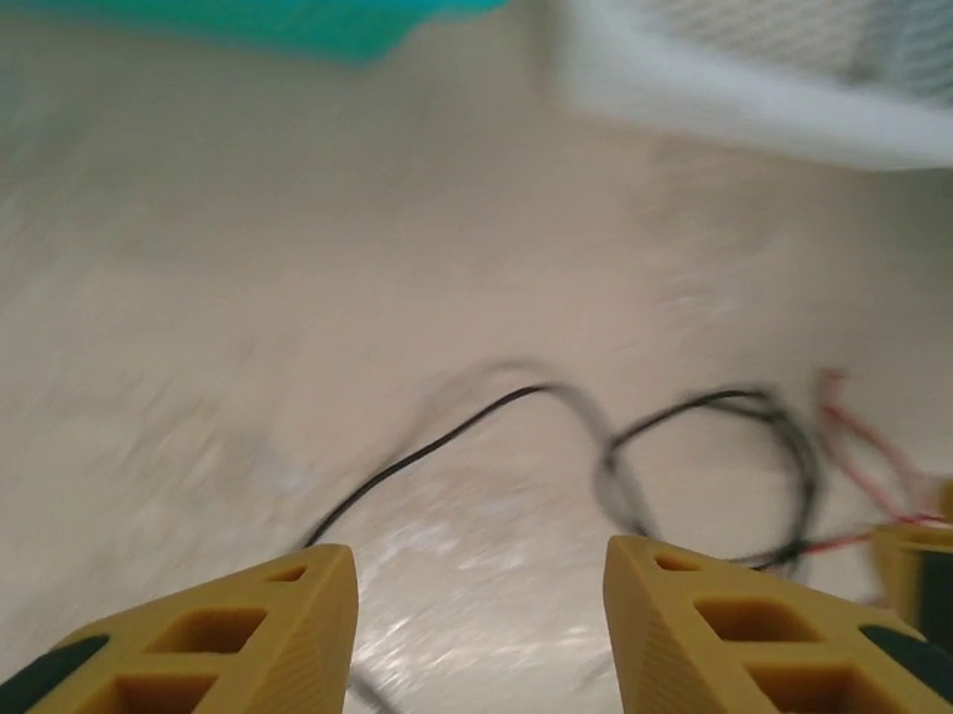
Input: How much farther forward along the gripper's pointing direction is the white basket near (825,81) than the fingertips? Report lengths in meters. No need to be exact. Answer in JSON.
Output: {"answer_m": 0.26}
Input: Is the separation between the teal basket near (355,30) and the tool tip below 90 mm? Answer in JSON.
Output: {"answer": false}
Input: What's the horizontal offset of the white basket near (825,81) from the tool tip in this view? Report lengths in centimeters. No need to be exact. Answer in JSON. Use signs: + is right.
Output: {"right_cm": 18}
